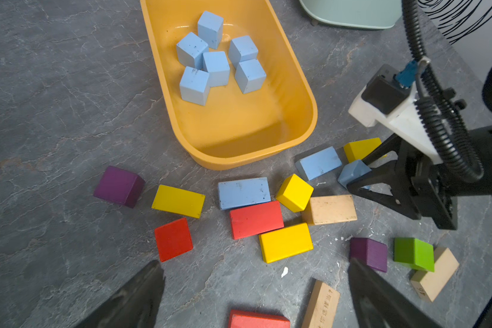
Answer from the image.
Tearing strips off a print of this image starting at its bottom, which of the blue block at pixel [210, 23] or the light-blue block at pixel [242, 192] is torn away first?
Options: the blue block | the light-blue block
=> the light-blue block
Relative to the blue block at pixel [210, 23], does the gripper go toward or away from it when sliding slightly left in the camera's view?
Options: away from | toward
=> toward
